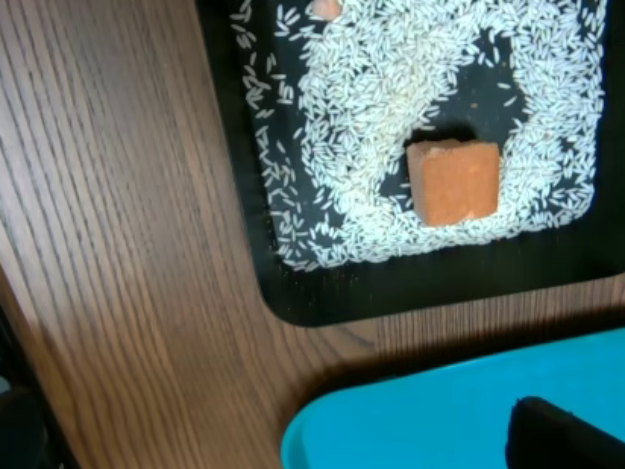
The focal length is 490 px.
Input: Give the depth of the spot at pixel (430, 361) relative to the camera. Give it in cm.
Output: It's about 30.2 cm away.
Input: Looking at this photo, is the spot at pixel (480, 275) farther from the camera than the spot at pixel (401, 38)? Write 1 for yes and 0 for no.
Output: 1
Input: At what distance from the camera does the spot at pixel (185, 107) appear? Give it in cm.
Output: It's roughly 22.8 cm from the lens.
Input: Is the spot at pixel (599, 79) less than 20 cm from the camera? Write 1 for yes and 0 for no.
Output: 0
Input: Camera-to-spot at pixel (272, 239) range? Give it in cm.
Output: Looks like 25.6 cm.
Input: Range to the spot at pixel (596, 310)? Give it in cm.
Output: Close to 29.8 cm.
